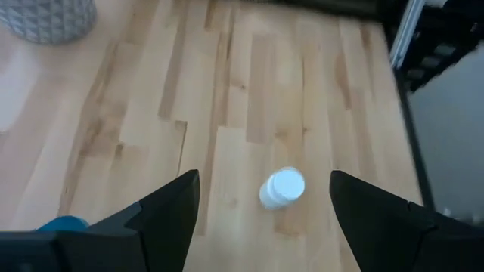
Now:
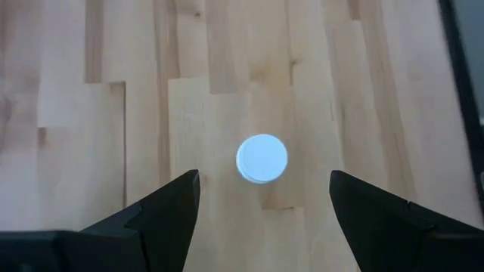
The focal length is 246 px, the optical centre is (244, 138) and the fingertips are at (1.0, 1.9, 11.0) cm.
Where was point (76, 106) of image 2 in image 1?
[149, 133]
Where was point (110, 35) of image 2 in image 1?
[181, 89]
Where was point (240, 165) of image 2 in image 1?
[262, 195]
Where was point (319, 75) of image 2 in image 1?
[322, 141]
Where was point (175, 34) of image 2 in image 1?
[226, 97]
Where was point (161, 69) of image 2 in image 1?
[213, 118]
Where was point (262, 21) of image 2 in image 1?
[286, 99]
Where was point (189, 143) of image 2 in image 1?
[227, 173]
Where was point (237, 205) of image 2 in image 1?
[257, 226]
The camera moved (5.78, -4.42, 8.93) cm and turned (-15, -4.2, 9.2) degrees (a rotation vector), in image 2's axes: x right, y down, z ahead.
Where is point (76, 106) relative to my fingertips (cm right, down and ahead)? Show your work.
Same point in image 1: (149, 133)
Lens distortion: small
With the camera's turn undone = (149, 133) rotated by (15, 4.2, -9.2) degrees = (162, 82)
Parallax in x = 162 − 76 = 86 px
Pixels from centre = 162 − 244 = -82 px
Depth = (focal length × move right − pixels from centre × move ahead) / parallax = (246 × 5.78 − (-82) × 8.93) / 86 = (1421.88 − (-732.26)) / 86 = 2154.14 / 86 = 25.0 cm
Right of the camera ≈ -17.3 cm
Down from the camera ≈ -3.2 cm
From the fingertips = (right, down, depth) − fingertips = (-17.3, -3.2, 25.0) − (1.0, 1.9, 11.0) = (-18.3, -5.1, 14.0) cm
Between the fingers? no
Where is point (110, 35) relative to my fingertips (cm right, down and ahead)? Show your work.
Same point in image 1: (181, 89)
Lens distortion: small
With the camera's turn undone = (181, 89) rotated by (15, 4.2, -9.2) degrees = (183, 29)
Parallax in x = 183 − 110 = 73 px
Pixels from centre = 183 − 244 = -61 px
Depth = (focal length × move right − pixels from centre × move ahead) / parallax = (246 × 5.78 − (-61) × 8.93) / 73 = (1421.88 − (-544.73)) / 73 = 1966.61 / 73 = 26.9 cm
Right of the camera ≈ -14.8 cm
Down from the camera ≈ -11.4 cm
From the fingertips = (right, down, depth) − fingertips = (-14.8, -11.4, 26.9) − (1.0, 1.9, 11.0) = (-15.8, -13.3, 15.9) cm
Between the fingers? no
